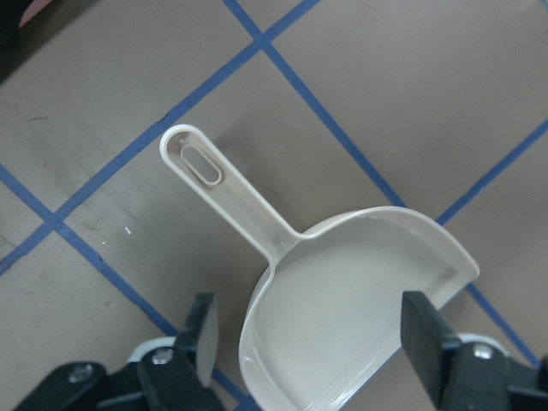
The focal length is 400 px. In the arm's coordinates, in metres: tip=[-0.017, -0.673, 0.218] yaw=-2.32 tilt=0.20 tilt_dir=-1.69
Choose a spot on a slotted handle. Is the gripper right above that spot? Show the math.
Slotted handle: at (189, 153)
Where the gripper would land: (262, 227)
Error right in the image ≈ -0.063 m
Error up in the image ≈ 0.067 m
Image right, in the arm's axes = (cos(yaw), sin(yaw)) = (cos(-2.32), sin(-2.32)) = (-0.681, -0.732)
Image up, in the arm's axes = (-sin(yaw), cos(yaw)) = (0.732, -0.681)
Move = error right × image right + error up × image up = -0.063 × (-0.681, -0.732) + 0.067 × (0.732, -0.681) = (0.092, 0.000) m
New position = tip + move = (-0.017, -0.673) + (0.092, 0.000) = (0.075, -0.673) m
Distance to move = √(0.092² + 0.000²) = 0.092 m
Lined up (within 0.02 m)? 0.092 ≥ 0.02, so no
